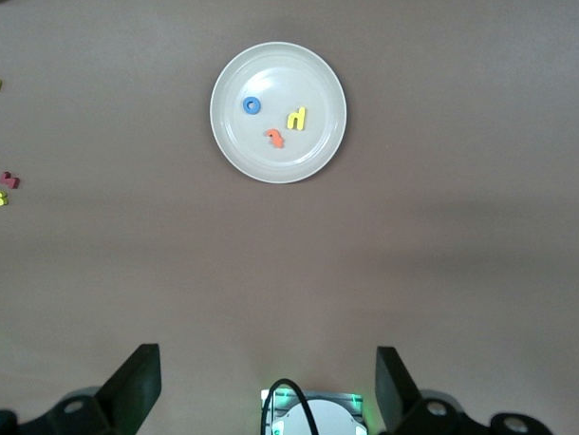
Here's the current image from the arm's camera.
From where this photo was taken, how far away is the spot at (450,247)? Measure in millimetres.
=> 594 mm
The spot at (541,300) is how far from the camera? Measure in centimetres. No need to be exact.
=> 61 cm
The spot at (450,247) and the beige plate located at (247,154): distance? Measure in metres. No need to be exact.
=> 0.36 m
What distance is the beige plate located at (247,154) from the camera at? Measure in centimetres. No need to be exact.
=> 57 cm
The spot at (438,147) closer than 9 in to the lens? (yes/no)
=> no
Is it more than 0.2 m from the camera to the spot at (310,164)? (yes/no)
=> yes
